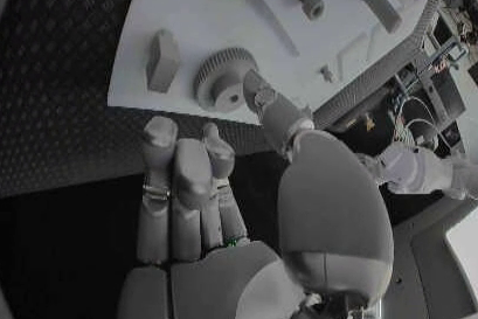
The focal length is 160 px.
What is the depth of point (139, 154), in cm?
16.9
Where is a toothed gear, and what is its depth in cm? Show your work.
Position in the image: (219, 83)
Edges: (211, 110), (237, 48)
Apparent size = √((237 − 211)² + (110 − 48)²) = 67 px
Real size ≈ 5.4 cm
Distance from the camera = focal length × real size / apparent size = 160 × 5.4 / 67 = 12.9 cm
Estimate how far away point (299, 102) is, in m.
0.27
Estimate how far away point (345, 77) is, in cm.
25.2
